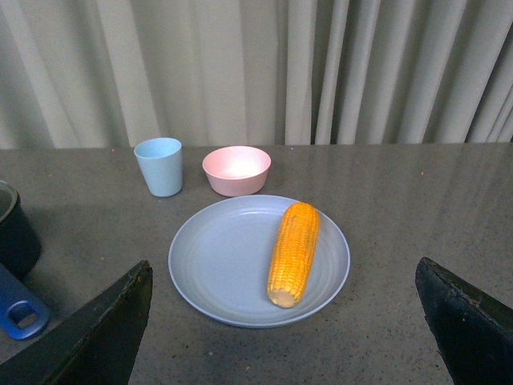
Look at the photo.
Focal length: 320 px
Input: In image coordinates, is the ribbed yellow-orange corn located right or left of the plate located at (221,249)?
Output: right
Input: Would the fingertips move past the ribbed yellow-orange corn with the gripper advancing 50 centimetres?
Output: Yes
